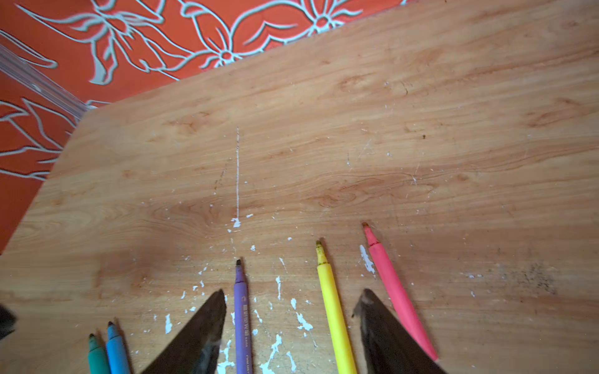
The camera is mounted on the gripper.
If the wrist camera rolled 180 degrees about its lens axis, on which side of the pink pen at pixel x=395, y=291 would the green pen at pixel x=95, y=356 appear, right or left?

Right

Placing cropped thumbnails of the green pen at pixel x=95, y=356 and the pink pen at pixel x=395, y=291 side by side in their original left-to-right order, which would be at the right end, the pink pen at pixel x=395, y=291 or the green pen at pixel x=95, y=356?

The pink pen

